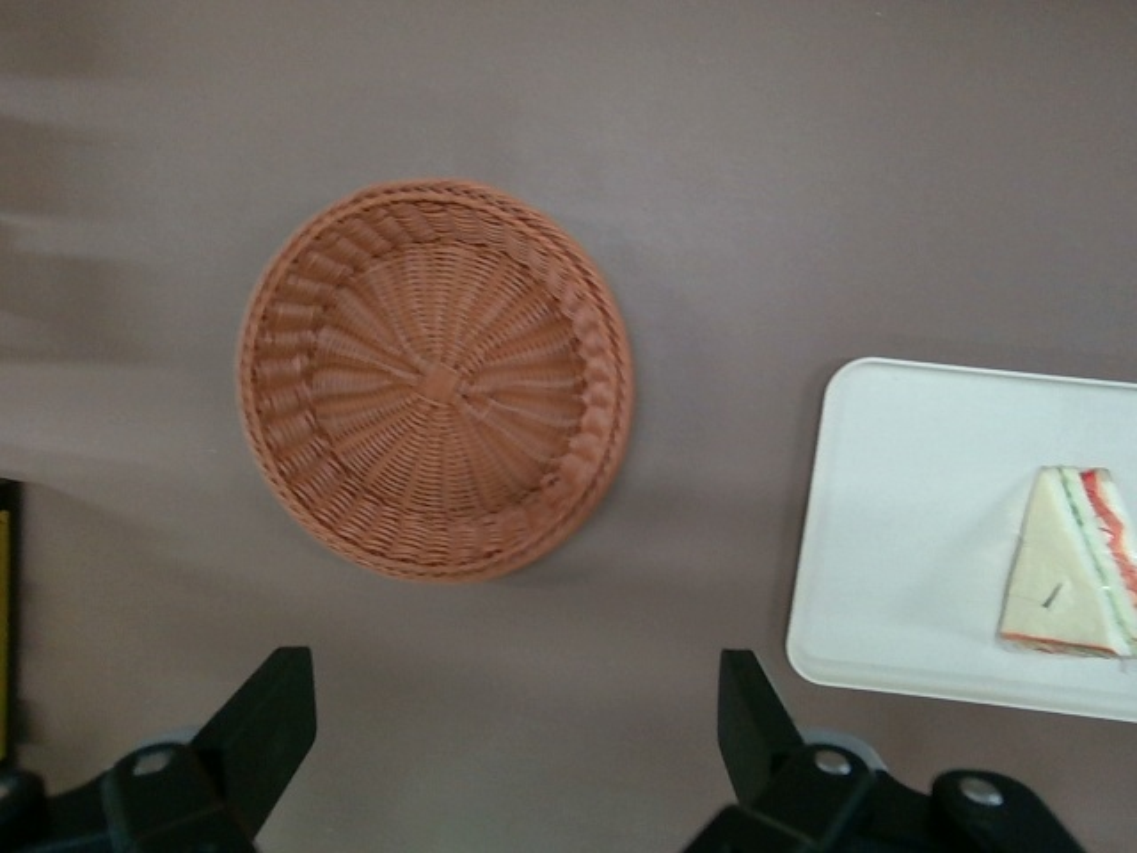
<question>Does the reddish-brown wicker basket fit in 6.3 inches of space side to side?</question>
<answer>No.</answer>
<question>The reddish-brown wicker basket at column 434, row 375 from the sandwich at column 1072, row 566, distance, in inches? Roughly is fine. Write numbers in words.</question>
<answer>Nineteen inches.</answer>
